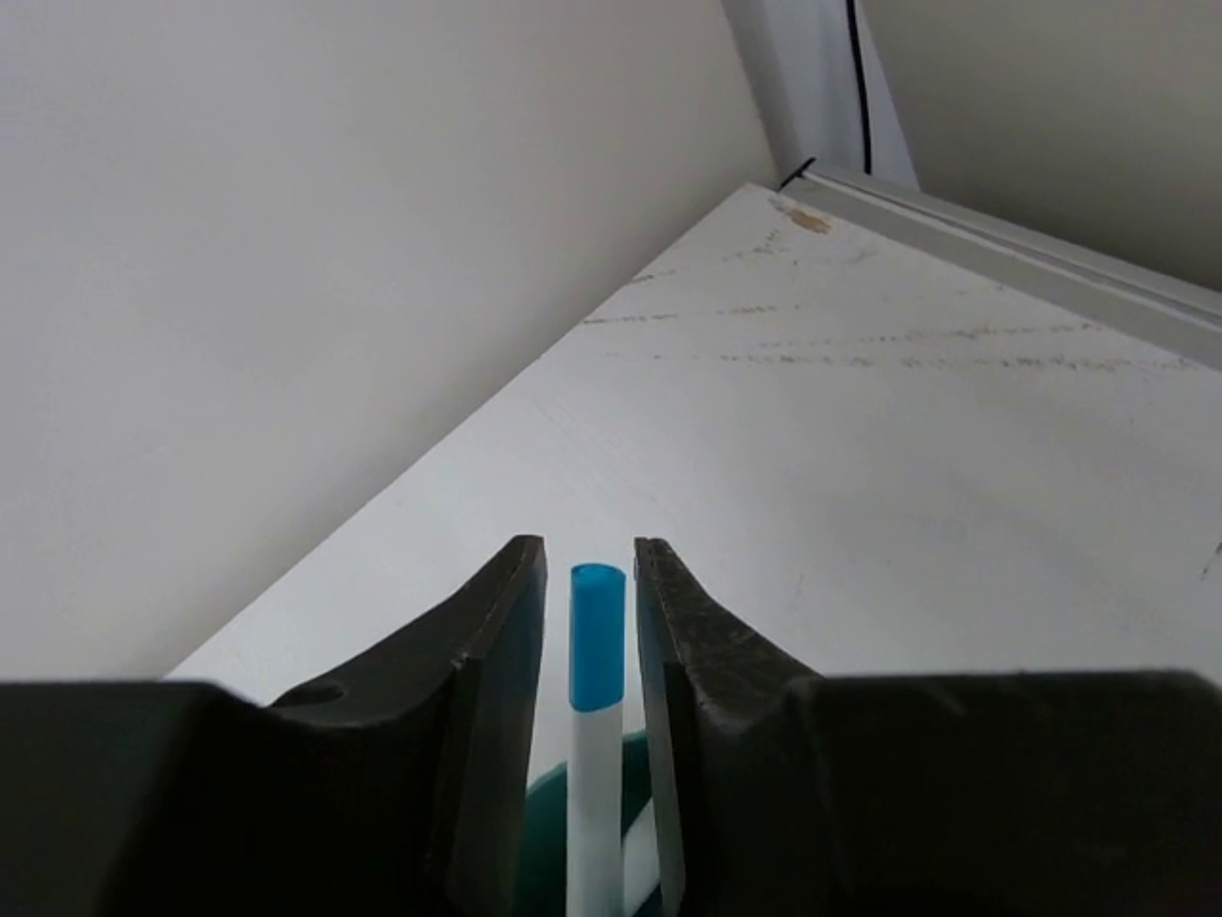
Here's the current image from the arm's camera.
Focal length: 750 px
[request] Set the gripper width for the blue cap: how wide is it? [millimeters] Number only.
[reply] 11
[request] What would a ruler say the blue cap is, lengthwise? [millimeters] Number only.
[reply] 30
